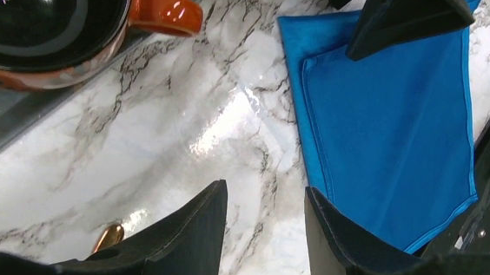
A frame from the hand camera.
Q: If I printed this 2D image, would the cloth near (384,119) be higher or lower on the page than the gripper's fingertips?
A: higher
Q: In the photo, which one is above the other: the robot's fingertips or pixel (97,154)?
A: pixel (97,154)
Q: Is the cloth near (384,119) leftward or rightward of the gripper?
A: right
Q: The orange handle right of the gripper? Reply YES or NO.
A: NO
